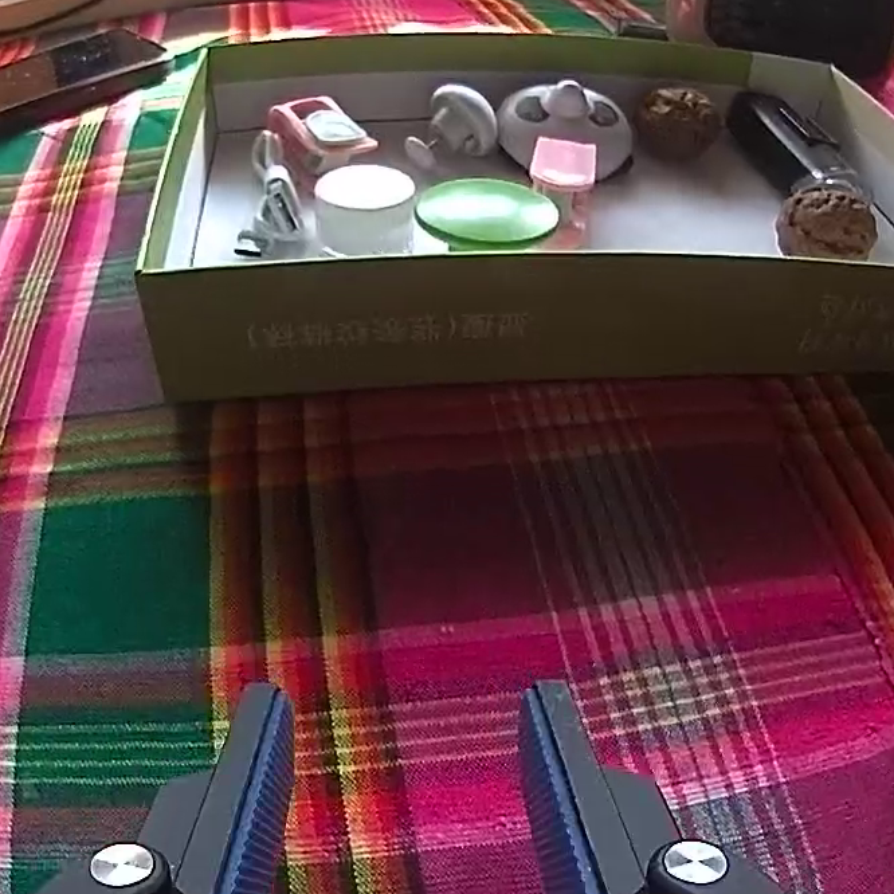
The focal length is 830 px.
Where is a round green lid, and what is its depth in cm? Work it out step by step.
Position in the image: (473, 210)
Endpoints: (416, 213), (559, 213)
Size in the image = 559 - 416 = 143 px
Real size ≈ 3.2 cm
Distance from the camera = focal length · real size / size in the image = 830 · 3.2 / 143 = 18.6 cm
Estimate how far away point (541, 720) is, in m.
0.107
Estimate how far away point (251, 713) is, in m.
0.107
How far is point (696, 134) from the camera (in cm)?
25.1
